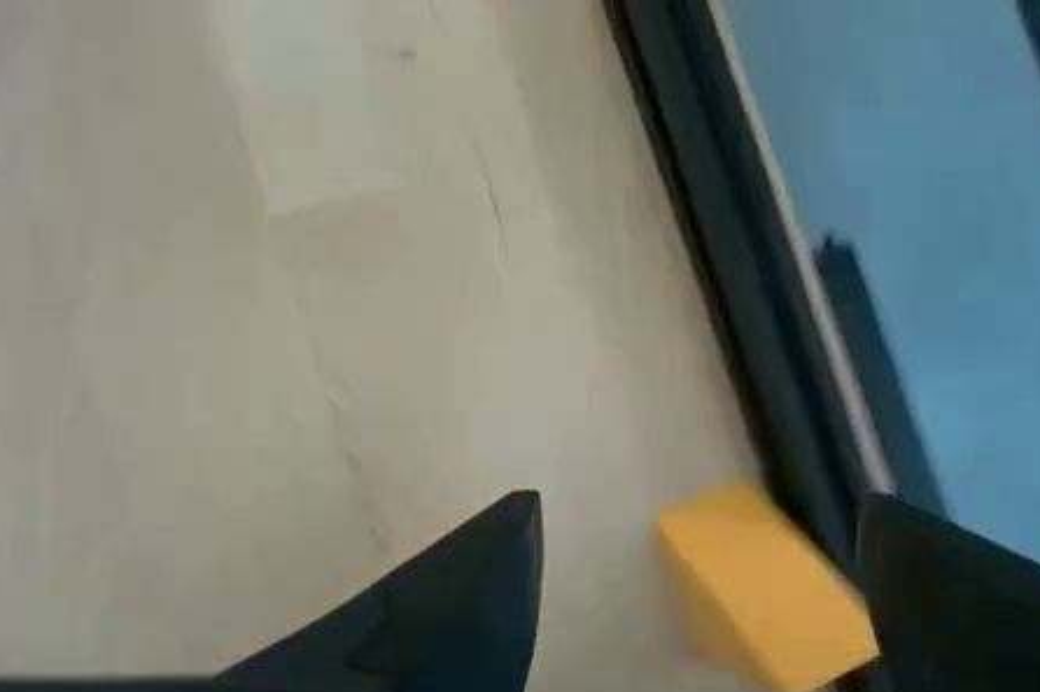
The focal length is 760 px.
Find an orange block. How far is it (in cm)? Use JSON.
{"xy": [775, 613], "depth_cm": 17.9}
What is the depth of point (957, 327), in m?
1.147
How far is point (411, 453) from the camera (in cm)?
18.6
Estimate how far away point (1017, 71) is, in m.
1.268
